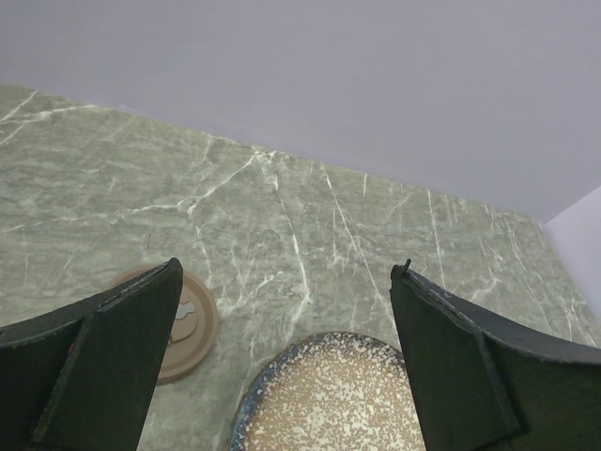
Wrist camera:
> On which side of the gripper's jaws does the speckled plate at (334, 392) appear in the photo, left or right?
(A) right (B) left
A
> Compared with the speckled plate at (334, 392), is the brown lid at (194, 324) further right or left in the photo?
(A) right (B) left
B
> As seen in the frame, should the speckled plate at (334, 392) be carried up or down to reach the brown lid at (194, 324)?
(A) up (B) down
A
